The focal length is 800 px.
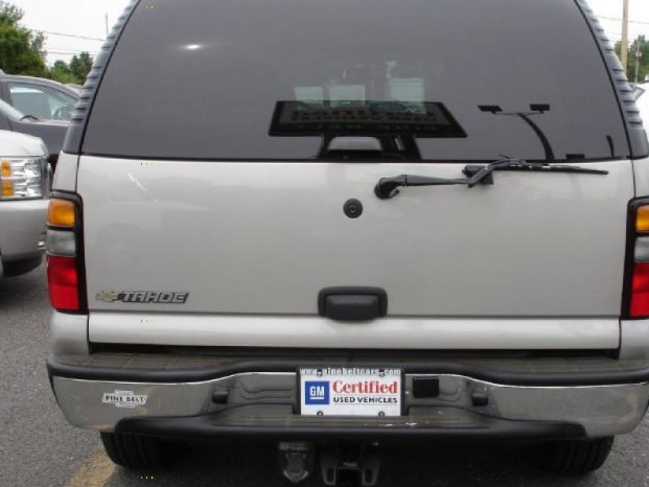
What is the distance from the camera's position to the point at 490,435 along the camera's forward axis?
2.41 meters

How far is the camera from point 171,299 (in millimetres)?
2544

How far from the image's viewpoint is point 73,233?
2558mm

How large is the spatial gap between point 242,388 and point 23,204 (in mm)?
4092

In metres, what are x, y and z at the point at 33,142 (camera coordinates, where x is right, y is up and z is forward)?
(-2.29, 0.79, 6.43)

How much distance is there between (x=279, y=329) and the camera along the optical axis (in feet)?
8.27

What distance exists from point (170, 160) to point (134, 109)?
227 millimetres

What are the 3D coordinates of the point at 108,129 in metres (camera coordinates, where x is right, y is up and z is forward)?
(-0.68, 0.36, 2.57)

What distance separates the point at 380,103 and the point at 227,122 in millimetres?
487

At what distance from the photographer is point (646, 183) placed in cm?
247

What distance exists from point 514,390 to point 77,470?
6.55 ft

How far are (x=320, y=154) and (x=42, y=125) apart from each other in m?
7.08

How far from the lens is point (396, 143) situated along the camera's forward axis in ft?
8.11

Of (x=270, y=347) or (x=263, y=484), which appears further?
(x=263, y=484)

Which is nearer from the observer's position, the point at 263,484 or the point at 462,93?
the point at 462,93

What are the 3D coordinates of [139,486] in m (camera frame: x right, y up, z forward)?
(-0.76, -1.00, 3.29)

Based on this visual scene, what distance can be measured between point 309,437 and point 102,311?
78 cm

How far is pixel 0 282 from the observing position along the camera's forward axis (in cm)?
730

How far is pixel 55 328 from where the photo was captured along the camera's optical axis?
8.58 ft

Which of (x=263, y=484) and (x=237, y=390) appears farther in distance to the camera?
(x=263, y=484)

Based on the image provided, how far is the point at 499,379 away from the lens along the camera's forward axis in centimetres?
242
